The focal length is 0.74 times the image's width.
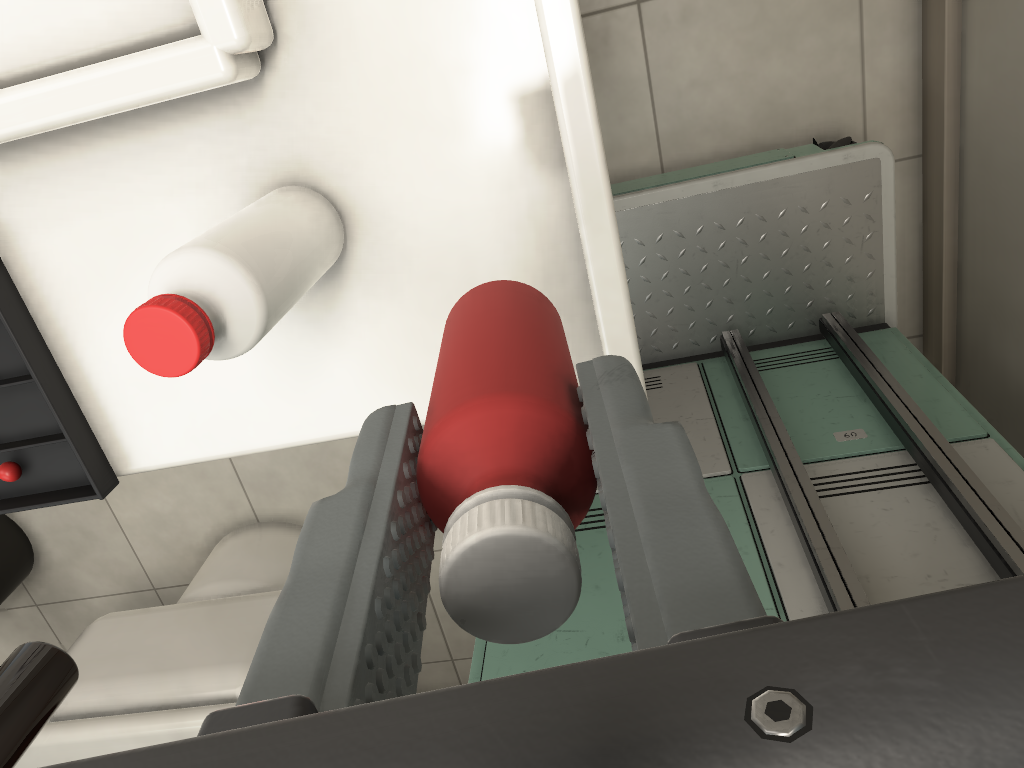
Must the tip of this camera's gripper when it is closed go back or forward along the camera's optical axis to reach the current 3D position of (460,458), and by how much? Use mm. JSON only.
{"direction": "back", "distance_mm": 28}

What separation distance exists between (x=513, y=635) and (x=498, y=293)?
9.7 cm

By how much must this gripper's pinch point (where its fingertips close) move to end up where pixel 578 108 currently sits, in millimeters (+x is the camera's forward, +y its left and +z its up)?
(130, -26, 109)

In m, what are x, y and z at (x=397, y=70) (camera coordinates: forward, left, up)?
(0.338, 0.050, 0.138)

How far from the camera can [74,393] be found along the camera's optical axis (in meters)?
0.427

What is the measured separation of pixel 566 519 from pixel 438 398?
0.040 m

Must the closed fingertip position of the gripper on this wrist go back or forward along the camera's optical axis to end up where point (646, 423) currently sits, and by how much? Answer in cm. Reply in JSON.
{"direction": "back", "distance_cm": 3.3}

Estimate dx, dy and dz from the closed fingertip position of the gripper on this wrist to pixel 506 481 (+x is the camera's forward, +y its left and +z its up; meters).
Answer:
(-0.034, 0.000, -0.007)

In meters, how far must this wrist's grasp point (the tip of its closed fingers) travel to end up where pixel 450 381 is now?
0.016

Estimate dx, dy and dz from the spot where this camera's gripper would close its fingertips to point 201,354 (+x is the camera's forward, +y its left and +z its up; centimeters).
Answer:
(9.9, 10.1, 1.8)

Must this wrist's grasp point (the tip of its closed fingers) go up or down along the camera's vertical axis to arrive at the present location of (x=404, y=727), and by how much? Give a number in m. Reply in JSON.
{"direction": "down", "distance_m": 0.020}

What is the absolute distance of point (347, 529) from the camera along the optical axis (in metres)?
0.113

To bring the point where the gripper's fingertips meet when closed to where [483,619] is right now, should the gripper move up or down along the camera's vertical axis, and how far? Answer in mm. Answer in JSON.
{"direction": "down", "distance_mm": 25}

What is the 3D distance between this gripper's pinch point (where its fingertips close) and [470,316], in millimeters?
34

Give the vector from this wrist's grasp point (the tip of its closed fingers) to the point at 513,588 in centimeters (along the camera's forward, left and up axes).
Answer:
(-4.8, -0.1, -2.0)

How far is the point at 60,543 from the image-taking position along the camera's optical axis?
1639mm

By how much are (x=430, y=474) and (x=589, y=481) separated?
27 millimetres

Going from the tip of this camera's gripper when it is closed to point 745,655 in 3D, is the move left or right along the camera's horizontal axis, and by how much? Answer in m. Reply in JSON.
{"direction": "right", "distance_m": 0.020}

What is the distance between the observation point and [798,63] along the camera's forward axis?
3.651ft

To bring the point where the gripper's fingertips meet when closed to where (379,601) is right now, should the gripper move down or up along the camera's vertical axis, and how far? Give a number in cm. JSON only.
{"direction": "down", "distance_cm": 2.0}
